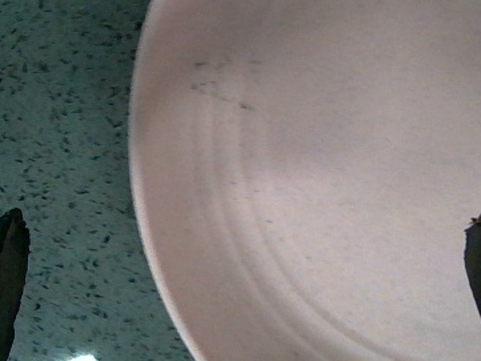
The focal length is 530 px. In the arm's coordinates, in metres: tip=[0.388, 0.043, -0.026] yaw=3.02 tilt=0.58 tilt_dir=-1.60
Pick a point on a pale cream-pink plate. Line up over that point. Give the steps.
Pale cream-pink plate: pixel (380, 57)
Where the gripper would land: (235, 199)
Error right in the picture ≈ 0.044 m
Error up in the picture ≈ 0.044 m
Picture right, in the arm's axes = (cos(yaw), sin(yaw)) = (cos(3.02), sin(3.02)) = (-0.993, 0.121)
Picture up, in the arm's axes = (-sin(yaw), cos(yaw)) = (-0.121, -0.993)
Move = error right × picture right + error up × picture up = 0.044 × (-0.993, 0.121) + 0.044 × (-0.121, -0.993) = (-0.049, -0.038) m
New position = tip + move = (0.388, 0.043) + (-0.049, -0.038) = (0.339, 0.005) m
Length of the move = √((-0.049)² + (-0.038)²) = 0.062 m
Lined up before moving (within 0.02 m)? 0.062 ≥ 0.02, so no
